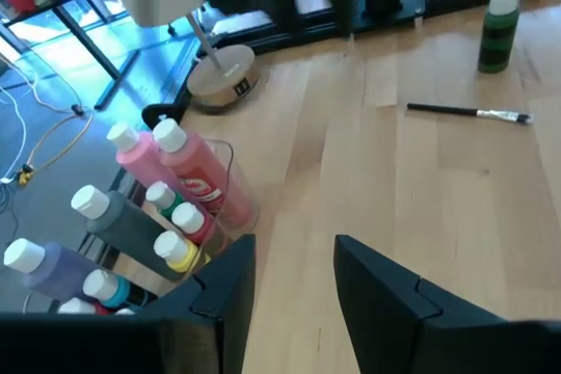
Q: Move the jaws to point at the thin dark-handled paintbrush: how far each way? Measure in centimeters. No need to be exact.
A: Right: 27 cm, then up: 0 cm.
Q: I'm aiming for the dark green bottle seen at x=501, y=20: left or right from here?
A: Right.
Q: Am I supposed to move up or down in my camera frame to point at the dark green bottle seen at x=501, y=20?
A: Up.
